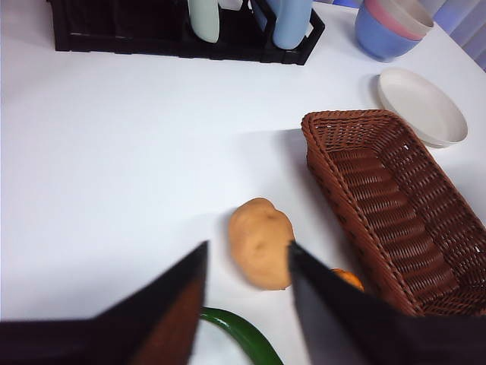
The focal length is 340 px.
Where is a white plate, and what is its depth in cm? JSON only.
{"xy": [422, 104], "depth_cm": 69.7}
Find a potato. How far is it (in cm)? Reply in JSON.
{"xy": [260, 241], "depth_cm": 31.5}
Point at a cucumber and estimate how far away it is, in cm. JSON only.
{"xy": [243, 334], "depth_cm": 30.8}
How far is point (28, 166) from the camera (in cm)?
34.7
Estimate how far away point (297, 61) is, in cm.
62.1
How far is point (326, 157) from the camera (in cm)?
38.6
